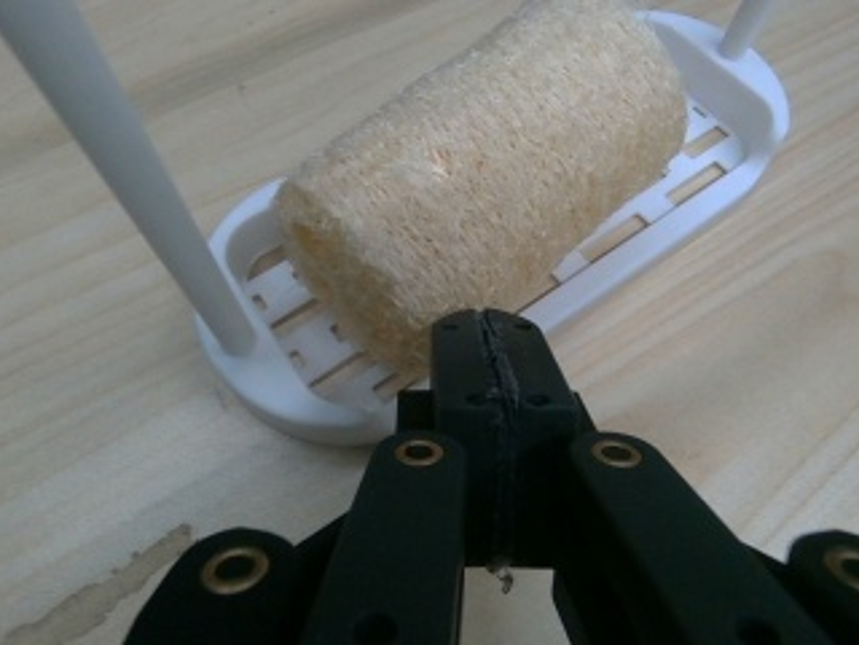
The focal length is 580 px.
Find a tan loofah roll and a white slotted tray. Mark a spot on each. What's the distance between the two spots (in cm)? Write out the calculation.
Tan loofah roll: at (446, 200), depth ≈ 10.3 cm
White slotted tray: at (310, 399), depth ≈ 11.7 cm
Difference in the image plane ≈ 4.6 cm
Depth difference = 11.7 - 10.3 = 1.4 cm
Total distance = sqrt(difference in the image plane^2 + depth difference^2) = sqrt(4.6^2 + 1.4^2) = 4.8 cm
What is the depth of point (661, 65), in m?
0.12
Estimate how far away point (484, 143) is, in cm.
10.6
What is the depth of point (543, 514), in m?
0.08
